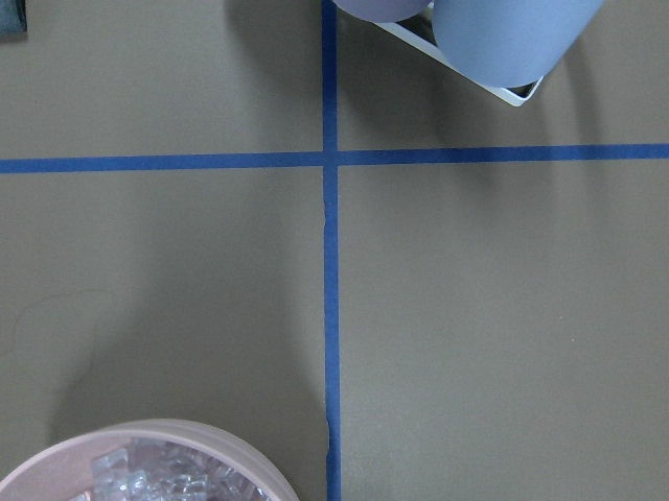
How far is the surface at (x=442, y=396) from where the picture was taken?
13.1 in.
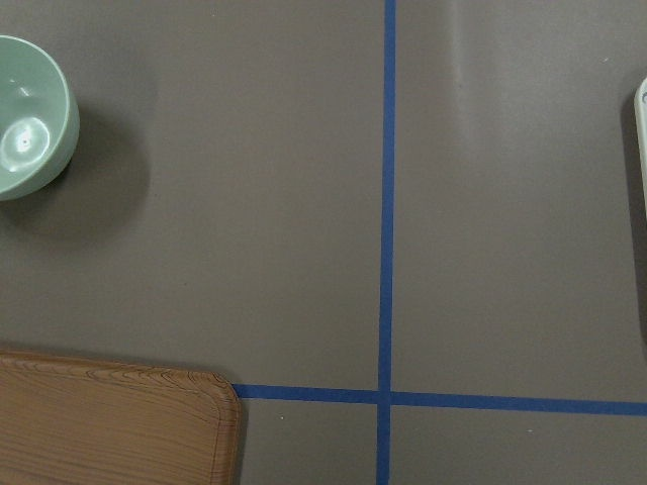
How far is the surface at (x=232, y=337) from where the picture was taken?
14.7 in.
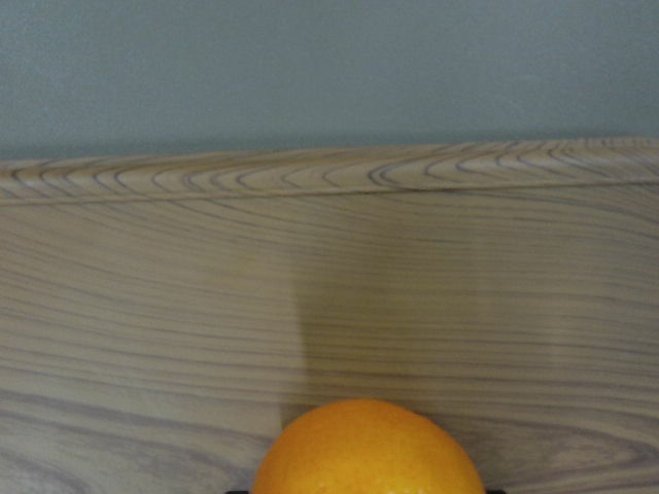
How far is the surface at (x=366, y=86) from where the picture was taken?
6.1 in.
